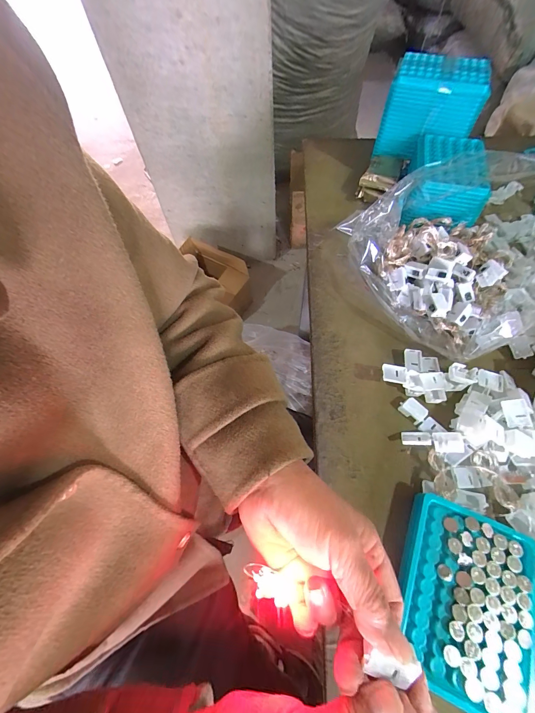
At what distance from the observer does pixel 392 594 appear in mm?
190

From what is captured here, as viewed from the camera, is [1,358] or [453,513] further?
[453,513]

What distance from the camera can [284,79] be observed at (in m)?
0.984

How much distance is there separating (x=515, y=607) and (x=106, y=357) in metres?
0.350

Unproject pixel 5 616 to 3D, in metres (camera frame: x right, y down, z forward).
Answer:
(-0.126, 0.125, 0.142)

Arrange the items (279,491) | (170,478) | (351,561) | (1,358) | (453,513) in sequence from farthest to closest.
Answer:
(453,513)
(170,478)
(279,491)
(351,561)
(1,358)

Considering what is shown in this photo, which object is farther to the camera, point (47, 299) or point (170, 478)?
point (170, 478)

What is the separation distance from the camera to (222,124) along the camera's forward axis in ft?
2.723

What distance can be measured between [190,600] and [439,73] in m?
0.723

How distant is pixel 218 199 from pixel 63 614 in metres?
1.138

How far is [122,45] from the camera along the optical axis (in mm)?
694

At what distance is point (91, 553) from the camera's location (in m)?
0.191

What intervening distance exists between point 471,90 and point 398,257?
0.797 feet

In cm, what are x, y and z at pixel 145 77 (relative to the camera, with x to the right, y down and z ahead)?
(-30.4, -69.7, 73.9)

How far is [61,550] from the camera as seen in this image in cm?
16.8

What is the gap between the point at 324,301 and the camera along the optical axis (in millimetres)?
402

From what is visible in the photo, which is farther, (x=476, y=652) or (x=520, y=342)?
(x=520, y=342)

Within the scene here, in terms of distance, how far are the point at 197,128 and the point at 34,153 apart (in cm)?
90.3

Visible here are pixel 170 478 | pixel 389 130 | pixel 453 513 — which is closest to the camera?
pixel 170 478

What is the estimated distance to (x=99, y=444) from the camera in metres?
0.196

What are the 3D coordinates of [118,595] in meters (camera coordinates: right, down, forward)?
(-0.099, 0.159, 0.196)

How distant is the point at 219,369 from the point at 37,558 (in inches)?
6.05

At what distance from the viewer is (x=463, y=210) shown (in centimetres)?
38.7
